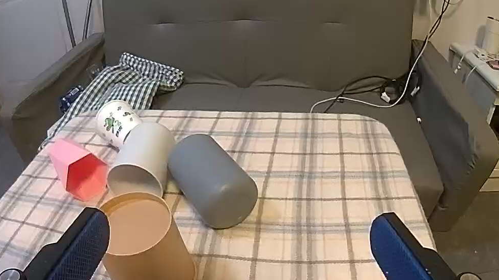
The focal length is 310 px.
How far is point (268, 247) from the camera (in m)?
0.311
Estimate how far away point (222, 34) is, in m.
1.059
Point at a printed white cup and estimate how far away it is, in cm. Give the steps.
Location: (117, 123)
Edge pixels: (102, 137), (129, 104)
Apparent span = √((129 − 102)² + (137 − 104)²) = 43 px
True span ≈ 6.4 cm
Depth = focal length × true span ÷ apparent span = 310 × 6.4 ÷ 43 = 46.1 cm
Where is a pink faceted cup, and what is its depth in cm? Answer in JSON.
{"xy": [79, 169], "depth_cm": 36.9}
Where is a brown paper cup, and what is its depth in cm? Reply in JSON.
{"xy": [147, 258], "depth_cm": 21.7}
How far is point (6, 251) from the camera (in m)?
0.287
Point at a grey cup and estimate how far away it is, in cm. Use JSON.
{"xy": [214, 182], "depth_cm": 31.6}
